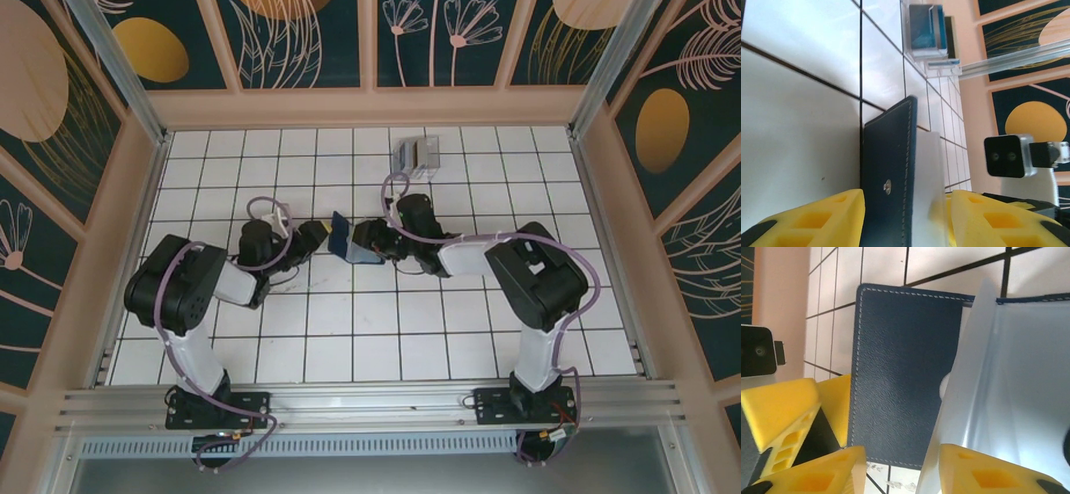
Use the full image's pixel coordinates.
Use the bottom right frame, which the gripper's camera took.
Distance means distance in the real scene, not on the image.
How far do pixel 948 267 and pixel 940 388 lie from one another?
0.092m

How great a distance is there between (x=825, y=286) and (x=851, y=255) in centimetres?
12.0

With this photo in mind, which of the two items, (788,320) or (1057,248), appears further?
(788,320)

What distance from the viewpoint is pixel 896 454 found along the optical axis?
13.4 cm

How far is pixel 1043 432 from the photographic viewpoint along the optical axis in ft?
0.350

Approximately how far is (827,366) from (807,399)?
0.289 m

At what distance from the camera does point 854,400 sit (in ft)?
0.424

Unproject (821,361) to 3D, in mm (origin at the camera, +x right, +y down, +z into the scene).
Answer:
(-154, -17, 423)

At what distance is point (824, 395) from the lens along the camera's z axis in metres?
0.177

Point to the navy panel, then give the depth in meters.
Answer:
(903,374), 0.126 meters

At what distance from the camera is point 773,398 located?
116 millimetres

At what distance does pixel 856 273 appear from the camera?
0.987ft

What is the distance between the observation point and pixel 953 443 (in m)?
0.122

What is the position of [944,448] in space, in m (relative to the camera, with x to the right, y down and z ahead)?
(0.014, 0.029, 0.086)

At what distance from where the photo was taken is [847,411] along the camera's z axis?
171mm

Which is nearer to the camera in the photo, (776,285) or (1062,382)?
(1062,382)

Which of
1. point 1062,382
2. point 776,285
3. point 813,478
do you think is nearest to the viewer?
point 813,478

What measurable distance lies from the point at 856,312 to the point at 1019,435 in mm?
103
